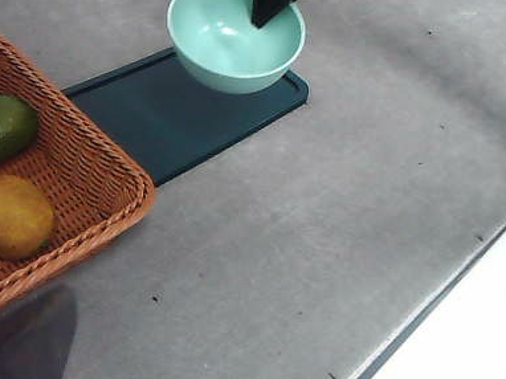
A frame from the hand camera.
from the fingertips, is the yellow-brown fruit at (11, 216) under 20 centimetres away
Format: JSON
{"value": false}

